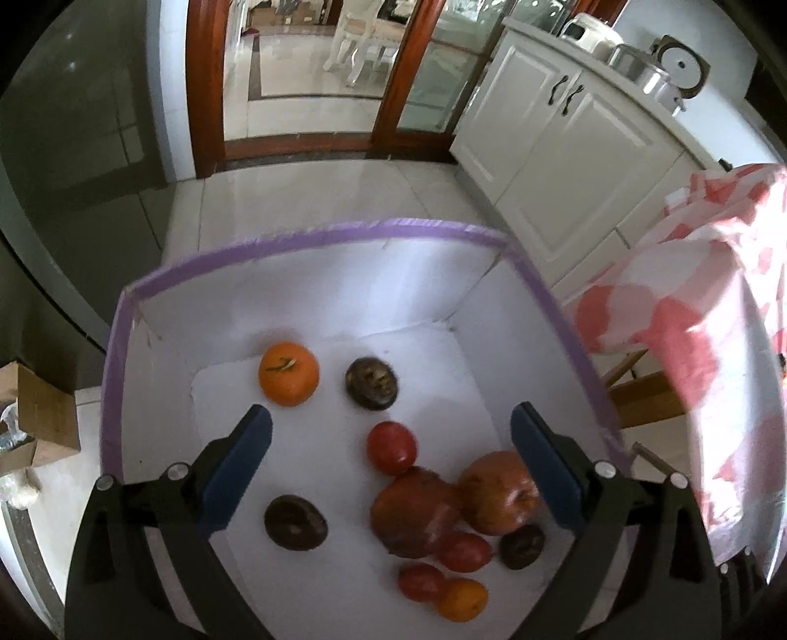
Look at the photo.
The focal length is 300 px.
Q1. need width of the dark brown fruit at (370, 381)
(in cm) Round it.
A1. Approximately 4cm

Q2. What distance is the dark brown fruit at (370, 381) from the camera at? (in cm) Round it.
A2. Approximately 22cm

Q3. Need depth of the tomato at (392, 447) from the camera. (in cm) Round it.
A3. Approximately 19cm

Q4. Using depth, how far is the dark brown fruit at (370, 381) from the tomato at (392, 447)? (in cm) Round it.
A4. Approximately 5cm

